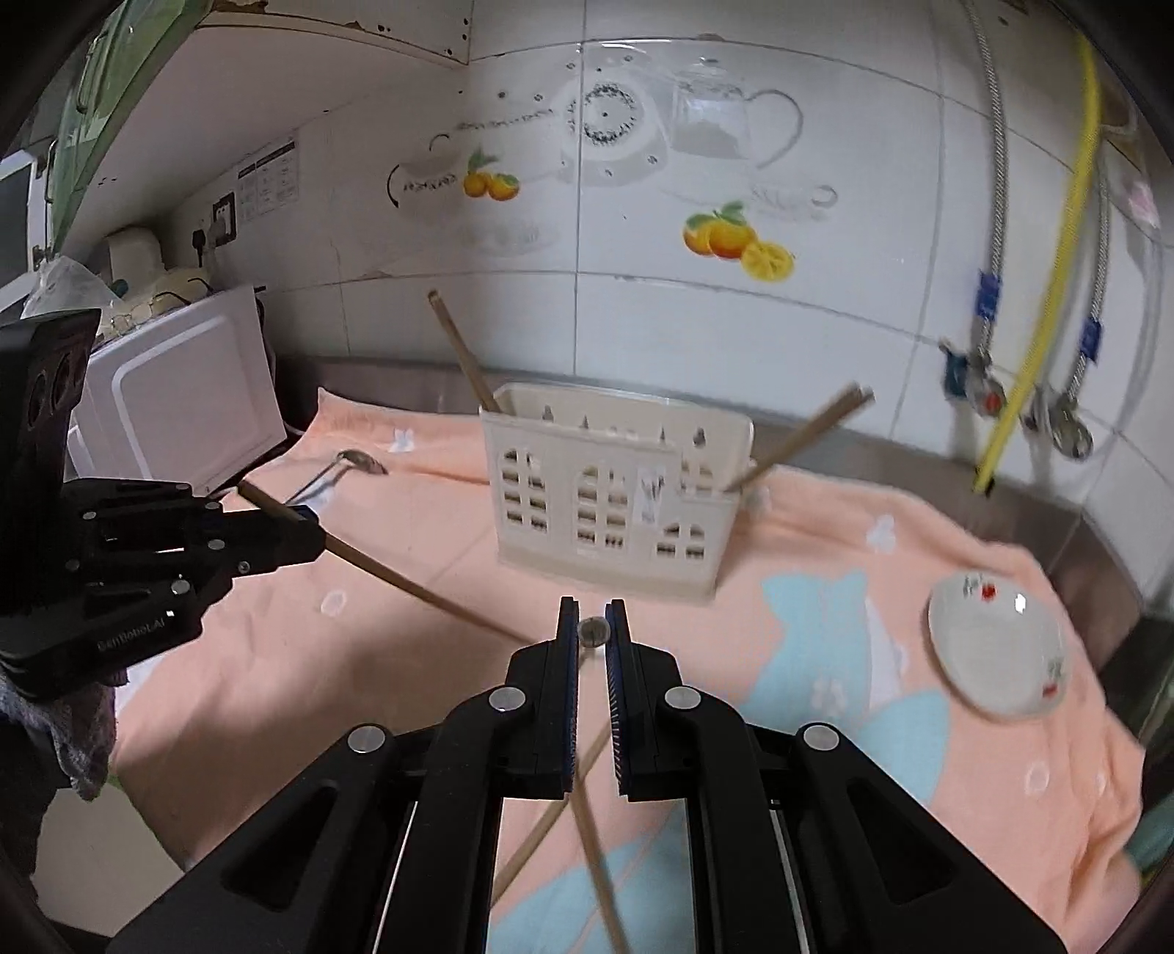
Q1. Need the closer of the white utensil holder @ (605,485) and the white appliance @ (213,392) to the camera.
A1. the white utensil holder

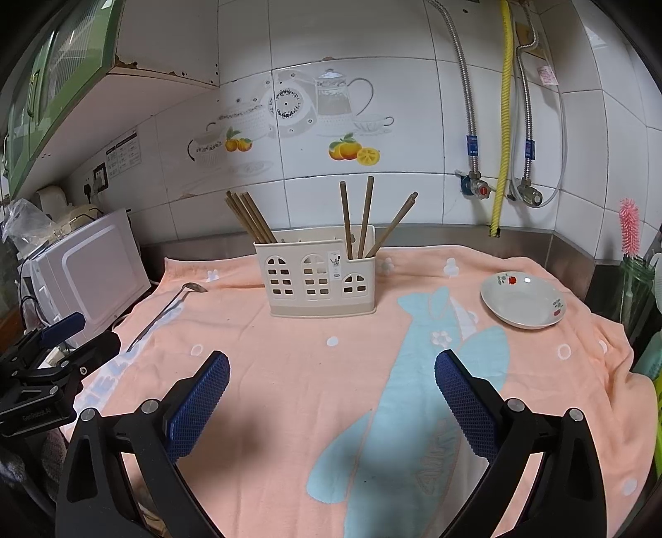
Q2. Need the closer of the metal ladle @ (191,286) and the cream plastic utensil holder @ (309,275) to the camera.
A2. the cream plastic utensil holder

